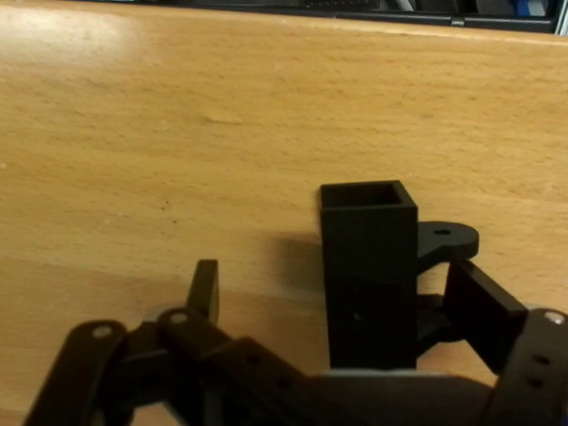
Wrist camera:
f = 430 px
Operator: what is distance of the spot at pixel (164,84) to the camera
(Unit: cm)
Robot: 17 cm.
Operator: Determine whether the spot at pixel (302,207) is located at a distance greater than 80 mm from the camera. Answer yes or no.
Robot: Yes.
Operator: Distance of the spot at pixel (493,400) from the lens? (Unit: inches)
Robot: 3 in.
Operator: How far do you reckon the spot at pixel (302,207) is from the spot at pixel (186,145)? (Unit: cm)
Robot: 5 cm.
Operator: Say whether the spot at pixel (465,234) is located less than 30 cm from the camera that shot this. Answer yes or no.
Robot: Yes.
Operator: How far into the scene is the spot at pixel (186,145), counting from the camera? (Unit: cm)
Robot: 18 cm.
